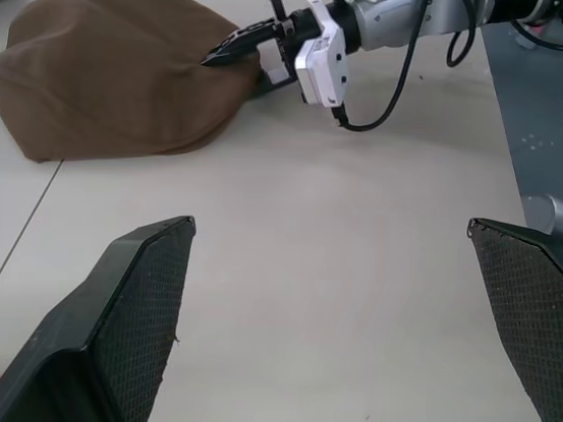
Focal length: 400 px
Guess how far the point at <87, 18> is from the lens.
31.5 cm
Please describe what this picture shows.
A robotic arm with a dark gripper is touching a piece of brown fabric on a pale surface, while two dark gripper fingers with textured inner faces are visible at the edges of the foreground.
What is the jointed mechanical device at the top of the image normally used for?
Grasping and moving objects.
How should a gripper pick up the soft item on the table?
It should pinch a fold or an edge of the material gently and lift it slowly.
